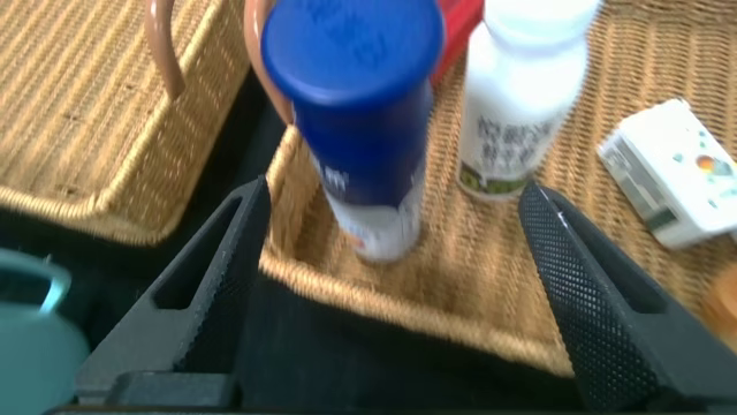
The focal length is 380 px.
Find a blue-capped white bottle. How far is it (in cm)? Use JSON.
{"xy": [344, 105], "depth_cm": 9.6}
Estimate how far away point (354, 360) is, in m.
0.233
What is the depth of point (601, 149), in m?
0.260
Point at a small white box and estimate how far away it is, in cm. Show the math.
Location: (673, 173)
Edge pixels: (636, 113), (718, 234)
Size in pixels = sqrt((718 - 636)**2 + (234 - 113)**2) = 146 px
Real size ~ 8.3 cm
Depth = focal length * real size / size in pixels = 380 * 8.3 / 146 = 21.6 cm
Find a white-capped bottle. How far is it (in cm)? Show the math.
Location: (518, 105)
Edge pixels: (464, 83), (572, 105)
Size in pixels = sqrt((572 - 464)**2 + (105 - 83)**2) = 110 px
Real size ~ 4.9 cm
Depth = focal length * real size / size in pixels = 380 * 4.9 / 110 = 16.9 cm
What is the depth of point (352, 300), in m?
0.184
